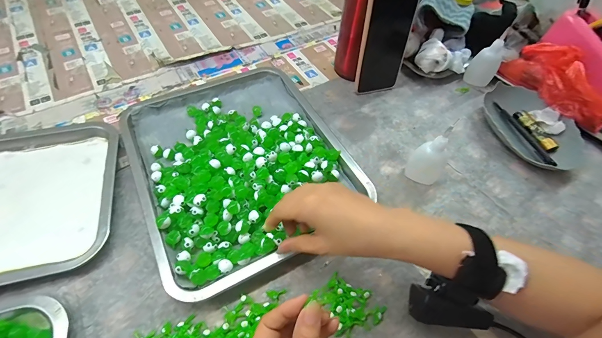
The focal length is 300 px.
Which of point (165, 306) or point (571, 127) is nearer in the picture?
point (165, 306)

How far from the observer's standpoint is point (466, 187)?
40.9 cm

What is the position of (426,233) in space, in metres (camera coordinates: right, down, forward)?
(0.109, 0.056, 0.259)

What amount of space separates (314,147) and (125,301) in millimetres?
279

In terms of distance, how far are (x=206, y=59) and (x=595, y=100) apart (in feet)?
2.034

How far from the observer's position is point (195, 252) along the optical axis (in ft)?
1.089

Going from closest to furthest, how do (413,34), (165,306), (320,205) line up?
1. (320,205)
2. (165,306)
3. (413,34)

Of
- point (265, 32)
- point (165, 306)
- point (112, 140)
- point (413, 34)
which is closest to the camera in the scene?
point (165, 306)

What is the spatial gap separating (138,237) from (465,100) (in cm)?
53.5

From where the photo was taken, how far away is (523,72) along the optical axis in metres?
0.498

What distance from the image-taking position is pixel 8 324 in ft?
0.909

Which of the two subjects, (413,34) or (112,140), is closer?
(112,140)

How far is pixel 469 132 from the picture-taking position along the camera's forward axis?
464 millimetres

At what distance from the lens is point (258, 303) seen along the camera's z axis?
309 mm

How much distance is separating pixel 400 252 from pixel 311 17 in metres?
0.559

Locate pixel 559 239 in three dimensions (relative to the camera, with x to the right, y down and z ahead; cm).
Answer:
(31.9, 8.7, 36.8)

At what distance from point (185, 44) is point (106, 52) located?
0.138 metres

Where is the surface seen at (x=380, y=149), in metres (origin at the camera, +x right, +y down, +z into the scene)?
(0.118, -0.029, 0.441)

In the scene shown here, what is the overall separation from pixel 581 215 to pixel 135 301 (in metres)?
0.544

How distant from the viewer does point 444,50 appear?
19.36 inches

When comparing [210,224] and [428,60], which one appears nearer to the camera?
[210,224]

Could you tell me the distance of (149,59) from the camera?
529 millimetres

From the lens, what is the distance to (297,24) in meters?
0.624
